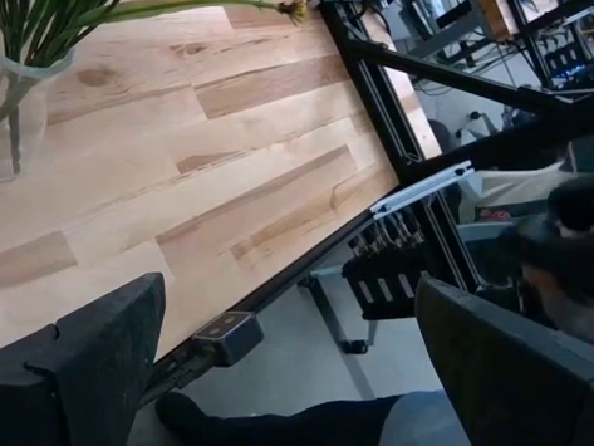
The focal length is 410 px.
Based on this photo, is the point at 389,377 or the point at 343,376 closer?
the point at 343,376

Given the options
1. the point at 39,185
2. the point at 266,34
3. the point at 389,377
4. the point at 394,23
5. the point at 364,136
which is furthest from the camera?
the point at 394,23

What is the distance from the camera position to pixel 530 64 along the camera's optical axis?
5.410 ft

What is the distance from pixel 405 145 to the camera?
2.295 ft

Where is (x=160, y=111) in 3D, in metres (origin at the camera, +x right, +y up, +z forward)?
(-0.138, 0.113, 0.398)

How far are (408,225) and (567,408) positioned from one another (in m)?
0.651

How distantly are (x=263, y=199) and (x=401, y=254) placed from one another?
0.346 meters

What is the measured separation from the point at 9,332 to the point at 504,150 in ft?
1.928

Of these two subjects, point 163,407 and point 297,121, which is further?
point 163,407

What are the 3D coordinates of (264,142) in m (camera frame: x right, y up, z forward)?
(-0.040, 0.097, 0.489)

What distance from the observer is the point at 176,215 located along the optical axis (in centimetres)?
38.3

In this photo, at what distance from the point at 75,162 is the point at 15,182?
0.050m

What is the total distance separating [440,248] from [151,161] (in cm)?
49.0

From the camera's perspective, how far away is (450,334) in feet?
0.312

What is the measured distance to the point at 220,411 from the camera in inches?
51.25

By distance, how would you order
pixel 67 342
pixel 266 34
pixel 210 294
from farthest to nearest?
1. pixel 266 34
2. pixel 210 294
3. pixel 67 342

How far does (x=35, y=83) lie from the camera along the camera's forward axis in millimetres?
201

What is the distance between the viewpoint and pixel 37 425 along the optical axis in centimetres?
5.2

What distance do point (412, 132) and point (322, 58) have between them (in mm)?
206

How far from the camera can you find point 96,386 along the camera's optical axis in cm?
6.7

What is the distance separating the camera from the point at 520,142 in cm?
54.9

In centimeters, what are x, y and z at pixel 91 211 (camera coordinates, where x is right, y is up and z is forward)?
(-17.3, 1.0, 32.7)
